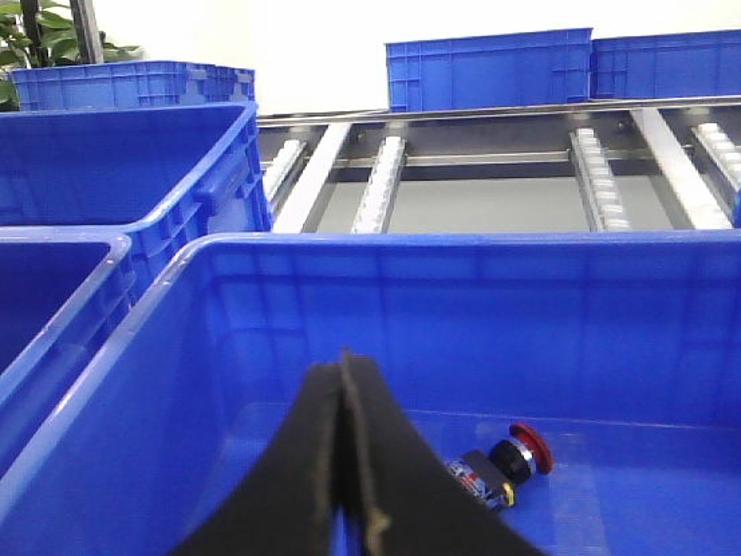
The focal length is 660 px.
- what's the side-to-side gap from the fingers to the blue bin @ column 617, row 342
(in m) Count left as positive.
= -0.196
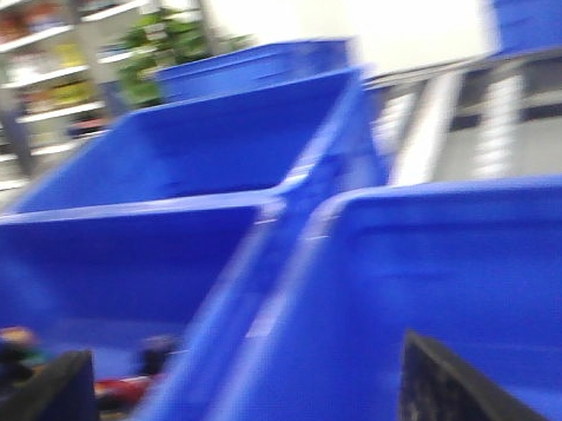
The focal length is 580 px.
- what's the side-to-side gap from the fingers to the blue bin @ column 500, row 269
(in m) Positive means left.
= -0.198
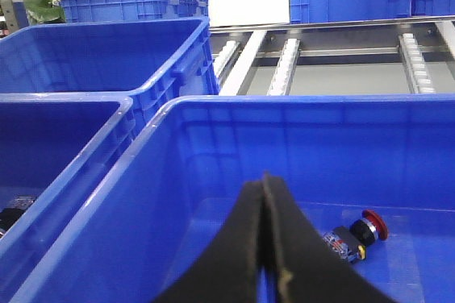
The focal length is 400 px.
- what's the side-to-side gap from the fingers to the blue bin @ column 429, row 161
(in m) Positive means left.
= -0.196
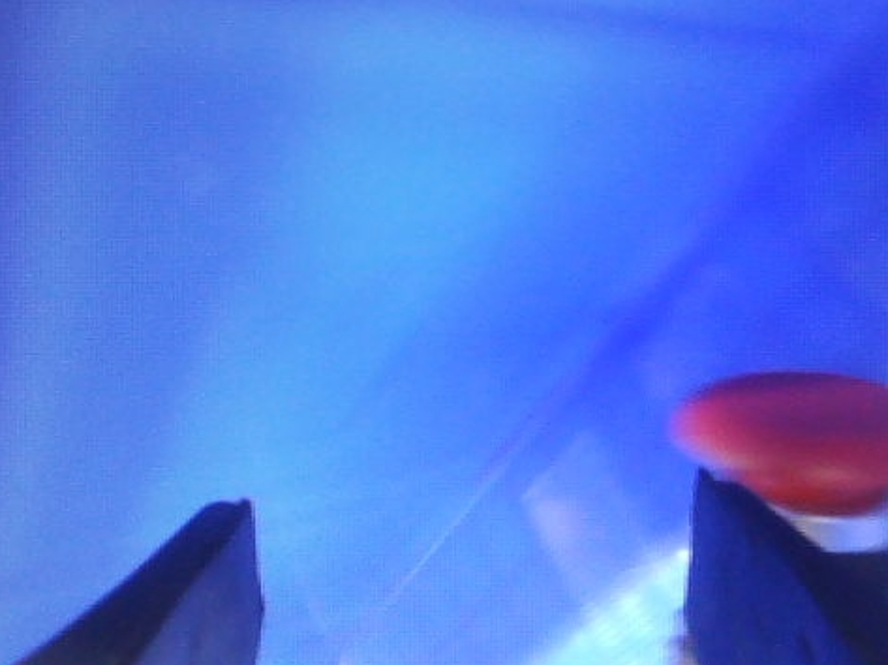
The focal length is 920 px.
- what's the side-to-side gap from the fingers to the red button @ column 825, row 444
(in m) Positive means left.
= -0.051
